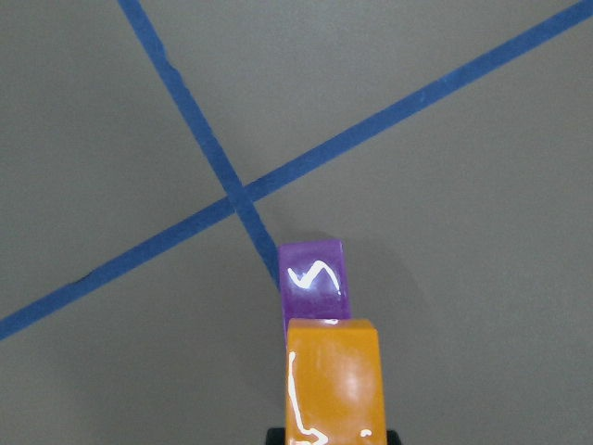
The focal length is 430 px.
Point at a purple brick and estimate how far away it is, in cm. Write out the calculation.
Position in the image: (313, 283)
Opposite edges: (280, 288), (347, 280)
Size in pixels = sqrt((347 - 280)^2 + (288 - 280)^2) = 67 px
True size: about 3.2 cm
Distance from the camera = focal length * true size / size in pixels = 430 * 3.2 / 67 = 20.5 cm
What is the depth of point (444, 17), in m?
0.224
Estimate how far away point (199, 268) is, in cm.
22.9
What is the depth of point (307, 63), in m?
0.228
